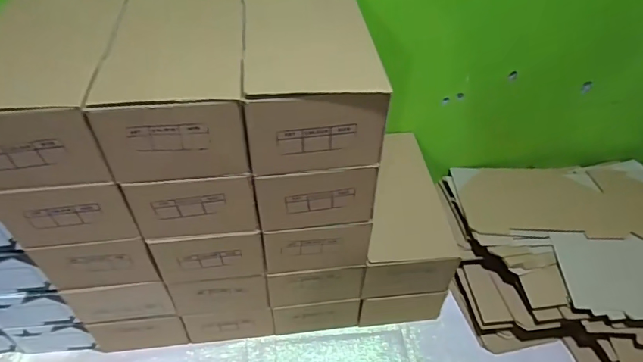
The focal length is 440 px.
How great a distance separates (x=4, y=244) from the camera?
1.665ft

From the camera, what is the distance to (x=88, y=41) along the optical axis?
452mm

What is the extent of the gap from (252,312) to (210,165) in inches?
12.83

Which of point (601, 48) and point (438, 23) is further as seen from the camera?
point (601, 48)

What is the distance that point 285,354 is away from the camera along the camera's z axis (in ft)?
2.395

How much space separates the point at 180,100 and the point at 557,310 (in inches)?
25.41

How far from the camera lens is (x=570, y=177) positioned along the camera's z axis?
0.886 metres

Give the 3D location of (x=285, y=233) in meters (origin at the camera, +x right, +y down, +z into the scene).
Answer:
(-0.046, 0.066, 0.549)

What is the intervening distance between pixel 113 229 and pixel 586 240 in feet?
2.406

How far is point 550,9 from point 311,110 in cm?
49.3

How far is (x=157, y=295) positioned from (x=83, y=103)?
0.325m

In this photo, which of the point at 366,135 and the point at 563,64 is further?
the point at 563,64

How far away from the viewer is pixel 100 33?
464 millimetres

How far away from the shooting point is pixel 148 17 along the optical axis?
19.92 inches

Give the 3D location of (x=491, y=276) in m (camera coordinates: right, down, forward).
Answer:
(0.302, 0.170, 0.793)

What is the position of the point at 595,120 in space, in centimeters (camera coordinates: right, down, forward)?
(52.1, -11.6, 85.0)

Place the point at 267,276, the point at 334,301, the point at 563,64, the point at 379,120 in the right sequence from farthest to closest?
the point at 563,64
the point at 334,301
the point at 267,276
the point at 379,120

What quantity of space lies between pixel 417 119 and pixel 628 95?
0.398 meters

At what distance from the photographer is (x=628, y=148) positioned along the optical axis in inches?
36.22

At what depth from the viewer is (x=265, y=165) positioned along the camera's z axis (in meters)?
0.457

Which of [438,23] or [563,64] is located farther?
[563,64]

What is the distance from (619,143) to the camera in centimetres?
90.8

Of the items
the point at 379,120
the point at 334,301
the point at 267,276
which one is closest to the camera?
the point at 379,120
